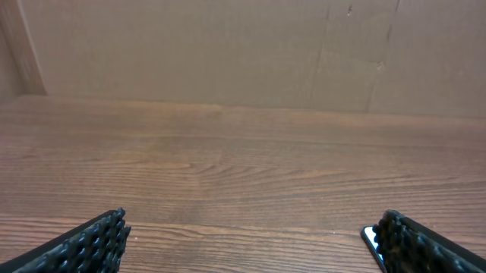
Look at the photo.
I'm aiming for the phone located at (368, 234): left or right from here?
Right
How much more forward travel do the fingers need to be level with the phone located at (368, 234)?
~14.0 cm
